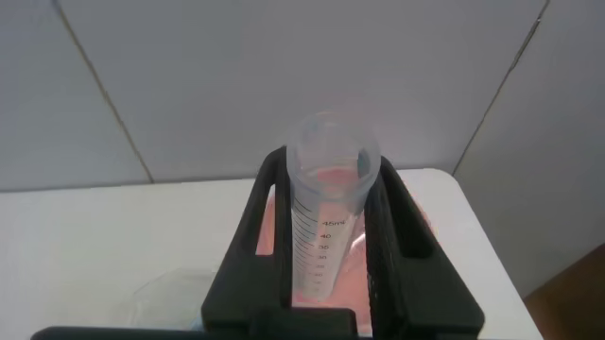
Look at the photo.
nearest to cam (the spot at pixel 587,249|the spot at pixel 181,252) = The spot at pixel 181,252.
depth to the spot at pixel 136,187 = 385 mm.
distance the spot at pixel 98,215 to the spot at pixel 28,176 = 101 mm.
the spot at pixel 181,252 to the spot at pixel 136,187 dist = 121 mm.
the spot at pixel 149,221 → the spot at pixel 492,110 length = 412 mm.
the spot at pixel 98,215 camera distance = 356 mm.
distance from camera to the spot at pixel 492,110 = 346 mm.
